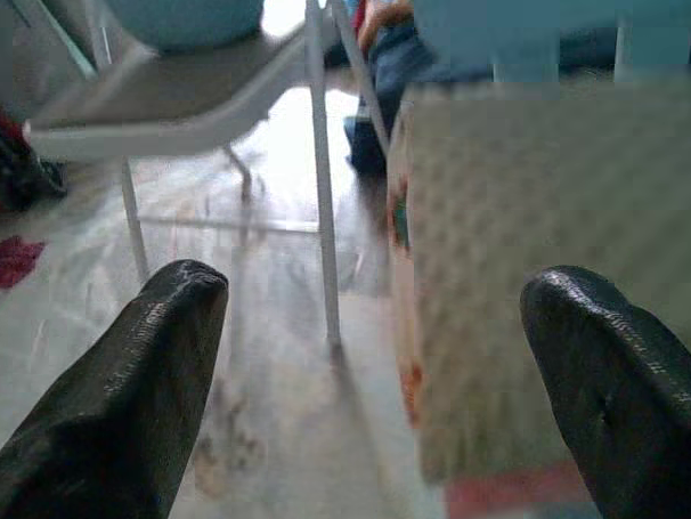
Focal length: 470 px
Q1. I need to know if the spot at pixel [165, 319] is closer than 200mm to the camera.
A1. yes

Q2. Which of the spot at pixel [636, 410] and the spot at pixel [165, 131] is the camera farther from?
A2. the spot at pixel [165, 131]

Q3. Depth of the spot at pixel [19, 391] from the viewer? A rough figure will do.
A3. 892mm

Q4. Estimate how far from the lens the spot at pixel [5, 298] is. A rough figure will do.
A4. 1116mm

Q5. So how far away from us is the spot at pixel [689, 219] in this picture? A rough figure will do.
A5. 242mm

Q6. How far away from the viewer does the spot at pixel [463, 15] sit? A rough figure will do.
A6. 334mm

